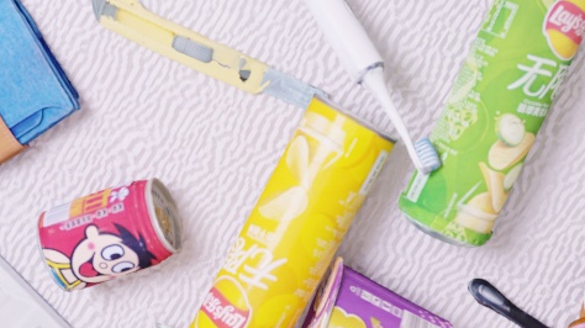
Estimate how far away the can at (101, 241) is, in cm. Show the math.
Edges: (42, 254), (177, 213)
Actual size ~ 10.6 cm
Apparent size = sqrt((177 - 42)**2 + (254 - 213)**2) = 141 px
Focal length ~ 1130 px
Depth = focal length * actual size / apparent size = 1130 * 10.6 / 141 = 85.0 cm
